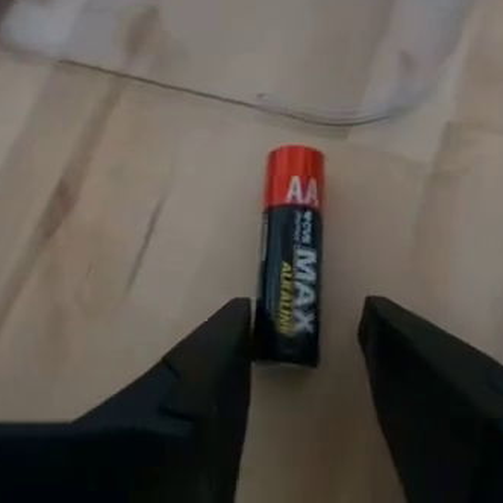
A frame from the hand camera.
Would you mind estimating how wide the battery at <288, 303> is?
The real-world width of the battery at <288, 303> is close to 0.5 in.

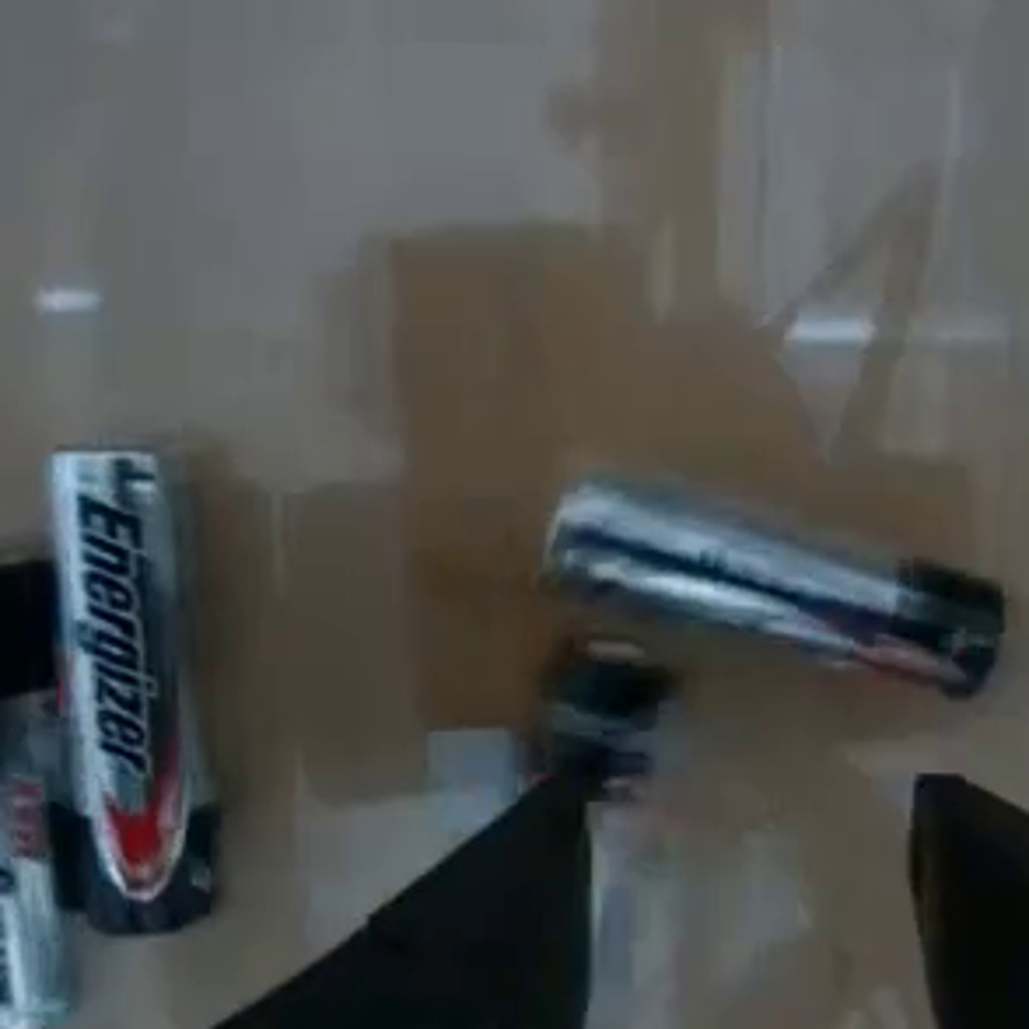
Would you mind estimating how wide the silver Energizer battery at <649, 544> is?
The real-world width of the silver Energizer battery at <649, 544> is close to 0.4 in.

